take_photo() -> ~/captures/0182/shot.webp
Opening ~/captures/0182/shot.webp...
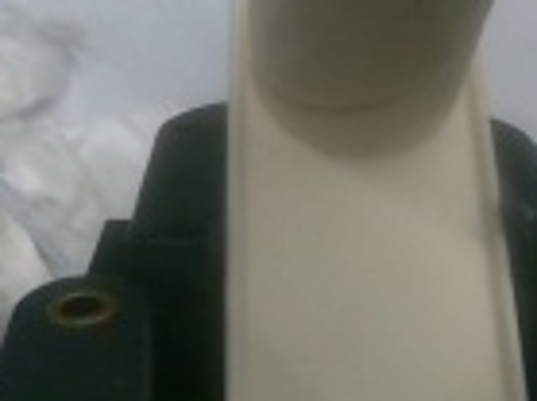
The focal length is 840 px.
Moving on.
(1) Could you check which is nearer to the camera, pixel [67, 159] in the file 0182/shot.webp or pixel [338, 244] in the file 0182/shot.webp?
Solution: Pixel [338, 244] in the file 0182/shot.webp sits closer.
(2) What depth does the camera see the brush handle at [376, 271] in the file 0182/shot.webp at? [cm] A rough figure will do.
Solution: That's 8 centimetres.
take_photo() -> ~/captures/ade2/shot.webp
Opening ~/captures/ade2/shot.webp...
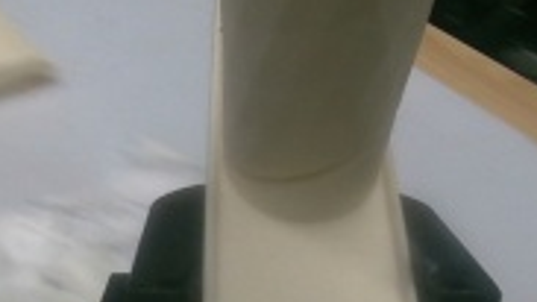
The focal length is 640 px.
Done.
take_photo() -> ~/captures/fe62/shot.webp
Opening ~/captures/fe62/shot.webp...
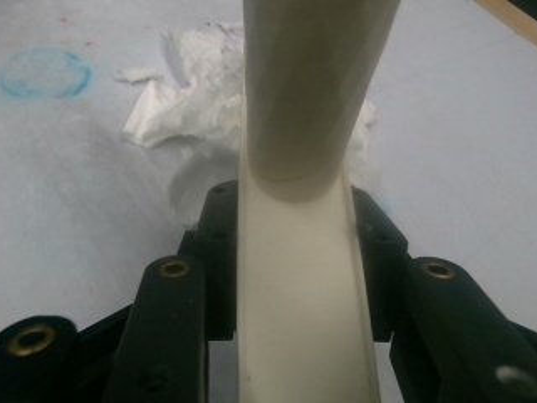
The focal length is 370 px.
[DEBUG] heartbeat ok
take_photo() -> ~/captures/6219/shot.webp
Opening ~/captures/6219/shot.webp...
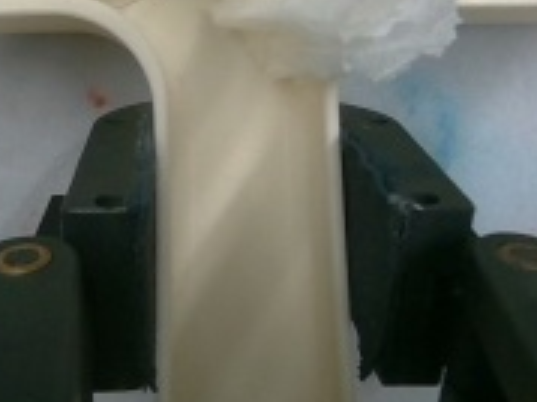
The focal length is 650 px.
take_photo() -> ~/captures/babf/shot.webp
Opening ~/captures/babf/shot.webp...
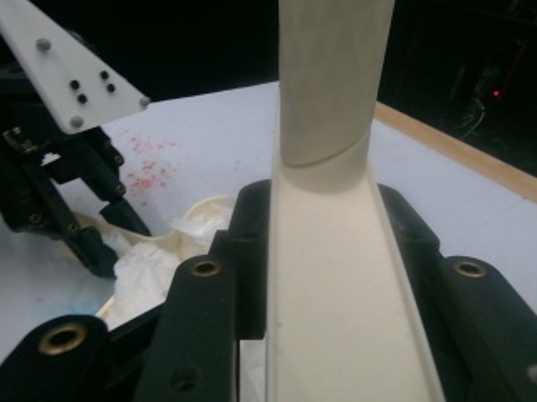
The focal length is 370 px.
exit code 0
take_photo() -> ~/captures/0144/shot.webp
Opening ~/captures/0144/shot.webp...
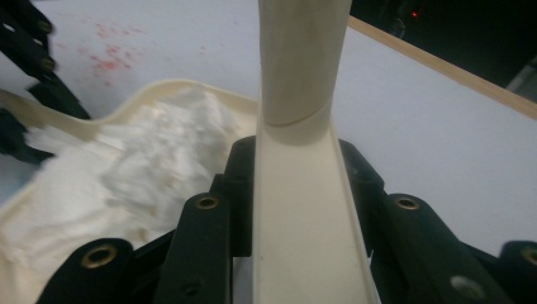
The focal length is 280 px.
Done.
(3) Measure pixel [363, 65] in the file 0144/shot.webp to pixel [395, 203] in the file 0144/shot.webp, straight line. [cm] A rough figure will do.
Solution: approx 29 centimetres
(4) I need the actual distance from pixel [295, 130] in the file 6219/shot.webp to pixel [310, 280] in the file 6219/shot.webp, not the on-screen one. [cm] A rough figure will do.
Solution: Roughly 2 centimetres.
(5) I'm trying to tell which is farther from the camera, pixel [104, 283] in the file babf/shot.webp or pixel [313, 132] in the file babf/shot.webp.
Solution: The more distant is pixel [104, 283] in the file babf/shot.webp.
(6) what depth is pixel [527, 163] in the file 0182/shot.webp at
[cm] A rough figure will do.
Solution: Roughly 9 centimetres from the viewpoint.
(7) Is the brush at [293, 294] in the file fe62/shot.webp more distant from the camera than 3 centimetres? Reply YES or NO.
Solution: YES
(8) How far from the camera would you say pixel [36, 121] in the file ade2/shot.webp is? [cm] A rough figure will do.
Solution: The camera is 34 centimetres from pixel [36, 121] in the file ade2/shot.webp.
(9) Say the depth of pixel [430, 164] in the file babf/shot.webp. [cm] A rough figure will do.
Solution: Roughly 40 centimetres from the viewpoint.
